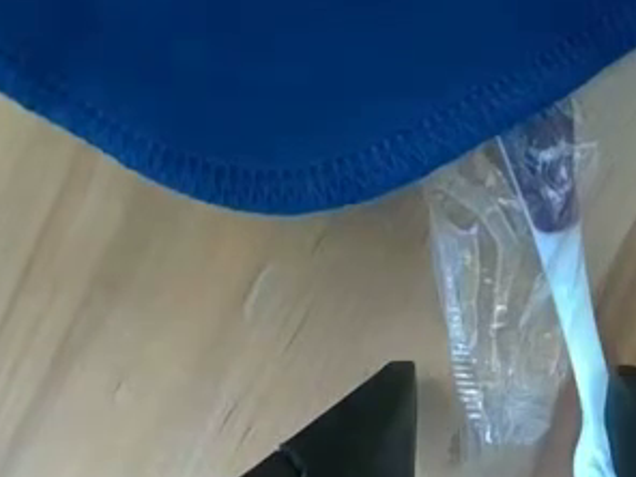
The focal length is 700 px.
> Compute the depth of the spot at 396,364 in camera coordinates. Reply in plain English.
In camera coordinates, the spot at 396,364 has a depth of 10.5 centimeters.
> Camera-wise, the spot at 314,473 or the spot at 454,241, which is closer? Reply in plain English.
In this photo, of the spot at 314,473 and the spot at 454,241, the one closer to the camera is the spot at 314,473.
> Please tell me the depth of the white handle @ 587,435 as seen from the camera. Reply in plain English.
Looking through the camera, the white handle @ 587,435 is about 10.2 centimeters away.
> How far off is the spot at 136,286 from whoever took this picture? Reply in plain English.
The distance between the lens and the spot at 136,286 is 11.2 centimeters.
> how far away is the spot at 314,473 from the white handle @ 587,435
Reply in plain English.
The real-world distance between the white handle @ 587,435 and the spot at 314,473 is approximately 5.4 centimeters.
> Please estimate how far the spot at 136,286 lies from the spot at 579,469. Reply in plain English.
Straight-line distance, the spot at 136,286 to the spot at 579,469: 7.5 centimeters.
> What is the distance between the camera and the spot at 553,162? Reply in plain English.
Along the camera's viewing axis, the spot at 553,162 is 10.4 centimeters out.
